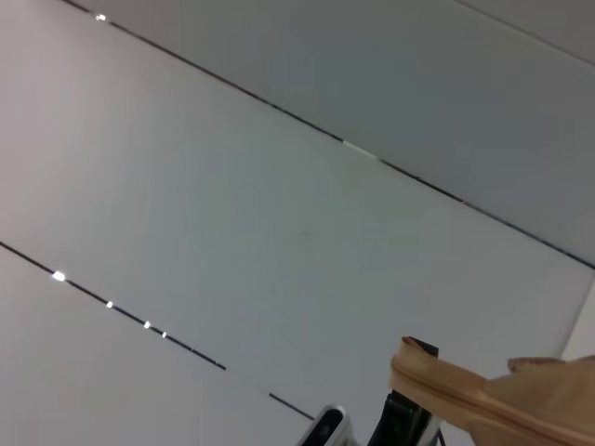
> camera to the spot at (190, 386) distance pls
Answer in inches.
Looks like 32.7 in.
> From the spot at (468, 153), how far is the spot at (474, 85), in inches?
About 5.5 in.
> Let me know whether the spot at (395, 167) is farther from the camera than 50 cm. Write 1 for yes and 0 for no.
1
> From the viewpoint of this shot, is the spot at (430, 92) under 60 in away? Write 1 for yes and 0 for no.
1
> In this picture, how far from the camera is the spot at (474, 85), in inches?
About 25.0 in.
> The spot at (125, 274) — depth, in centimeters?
Close to 85.9 cm.
